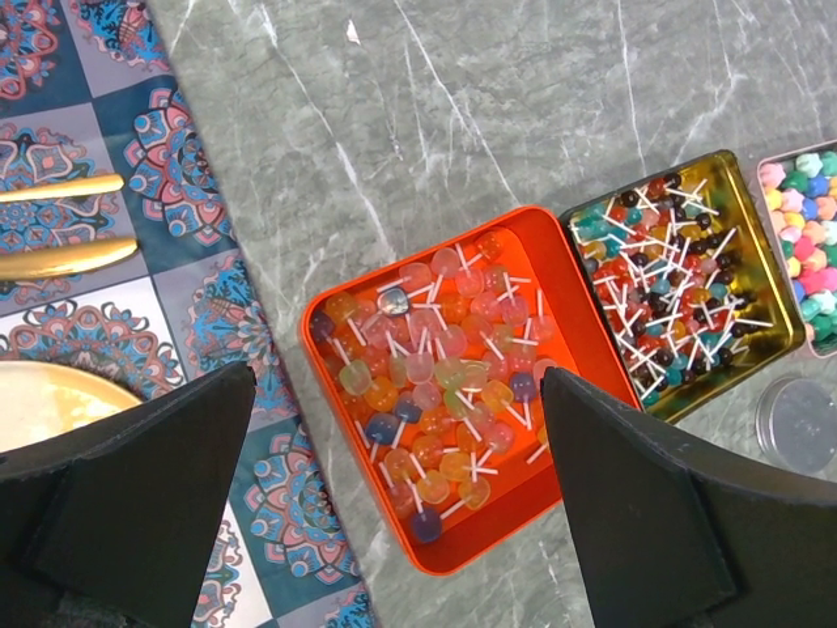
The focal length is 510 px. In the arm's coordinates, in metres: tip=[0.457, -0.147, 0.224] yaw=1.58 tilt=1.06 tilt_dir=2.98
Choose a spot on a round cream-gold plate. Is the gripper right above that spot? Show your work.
Round cream-gold plate: at (50, 399)
Where the gripper would land: (331, 385)
Offset right in the picture ≈ -0.156 m
Offset up in the picture ≈ -0.011 m
Picture right, in the arm's axes = (cos(yaw), sin(yaw)) = (cos(1.58), sin(1.58)) = (-0.009, 1.000)
Picture up, in the arm's axes = (-sin(yaw), cos(yaw)) = (-1.000, -0.009)
Move = offset right · picture right + offset up · picture up = -0.156 · (-0.009, 1.000) + (-0.011) · (-1.000, -0.009) = (0.012, -0.156) m
Target = tip + move = (0.457, -0.147) + (0.012, -0.156) = (0.469, -0.303) m
Length of the move = √(0.012² + (-0.156)²) = 0.156 m
Lined up (within 0.02 m)? 0.156 ≥ 0.02, so no
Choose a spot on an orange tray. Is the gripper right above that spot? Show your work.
Orange tray: at (536, 247)
Where the gripper would land: (331, 385)
Offset right in the picture ≈ 0.149 m
Offset up in the picture ≈ 0.102 m
Picture right, in the arm's axes = (cos(yaw), sin(yaw)) = (cos(1.58), sin(1.58)) = (-0.009, 1.000)
Picture up, in the arm's axes = (-sin(yaw), cos(yaw)) = (-1.000, -0.009)
Move = offset right · picture right + offset up · picture up = 0.149 · (-0.009, 1.000) + 0.102 · (-1.000, -0.009) = (-0.103, 0.148) m
Target = tip + move = (0.457, -0.147) + (-0.103, 0.148) = (0.354, 0.001) m
Length of the move = √((-0.103)² + 0.148²) = 0.180 m
Lined up (within 0.02 m)? 0.180 ≥ 0.02, so no
